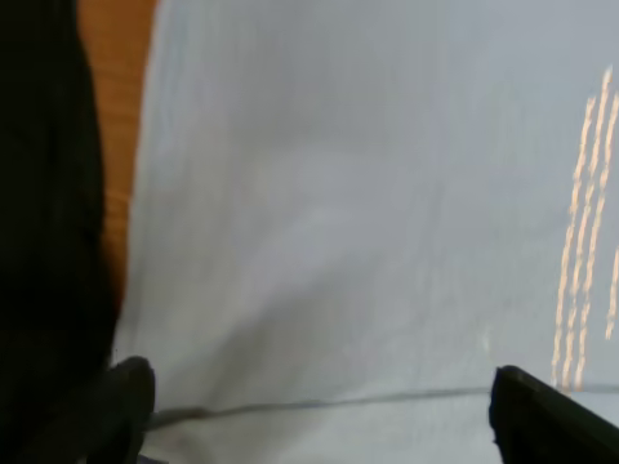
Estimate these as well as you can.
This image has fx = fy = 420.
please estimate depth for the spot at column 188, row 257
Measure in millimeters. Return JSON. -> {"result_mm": 222}
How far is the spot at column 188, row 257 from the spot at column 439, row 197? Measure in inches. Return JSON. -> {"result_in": 5.5}
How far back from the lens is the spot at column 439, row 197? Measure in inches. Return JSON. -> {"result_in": 9.3}
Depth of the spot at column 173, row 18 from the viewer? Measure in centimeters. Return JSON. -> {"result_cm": 22.1}
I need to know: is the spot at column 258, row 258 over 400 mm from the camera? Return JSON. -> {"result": false}
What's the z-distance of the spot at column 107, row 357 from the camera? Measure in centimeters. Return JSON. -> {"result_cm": 21.4}
